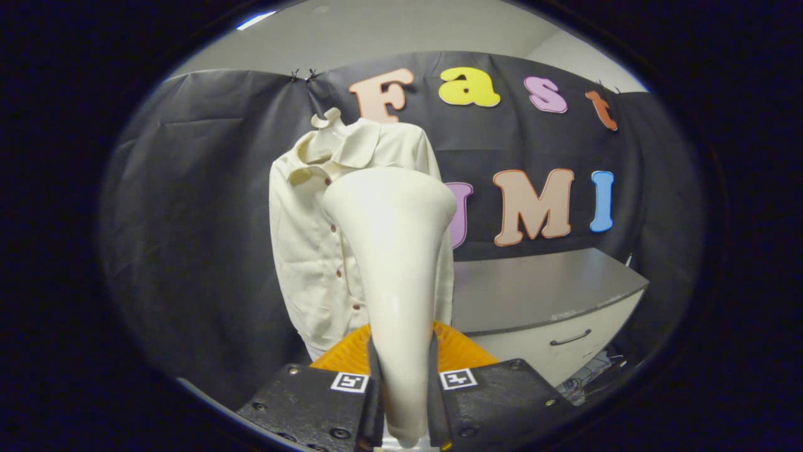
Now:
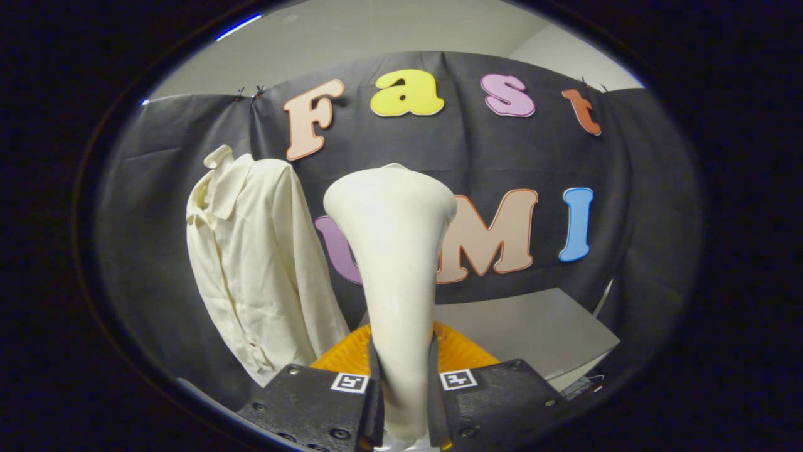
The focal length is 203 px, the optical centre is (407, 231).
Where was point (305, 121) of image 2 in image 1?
[376, 102]
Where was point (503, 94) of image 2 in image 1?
[542, 94]
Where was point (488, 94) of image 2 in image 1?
[531, 93]
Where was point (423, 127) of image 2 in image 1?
[485, 116]
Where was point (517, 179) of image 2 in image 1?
[558, 161]
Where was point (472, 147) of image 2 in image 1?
[524, 134]
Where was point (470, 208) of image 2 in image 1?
[526, 180]
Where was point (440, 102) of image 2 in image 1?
[497, 96]
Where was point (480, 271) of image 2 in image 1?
[532, 235]
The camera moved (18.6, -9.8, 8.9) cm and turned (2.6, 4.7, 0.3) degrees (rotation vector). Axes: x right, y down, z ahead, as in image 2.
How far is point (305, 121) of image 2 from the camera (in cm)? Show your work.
In image 1: (376, 102)
Lens distortion: too large to triangulate
Depth by eye ≈ 55.3 cm
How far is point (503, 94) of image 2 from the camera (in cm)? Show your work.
In image 1: (542, 94)
Lens distortion: too large to triangulate
Depth by eye ≈ 45.6 cm
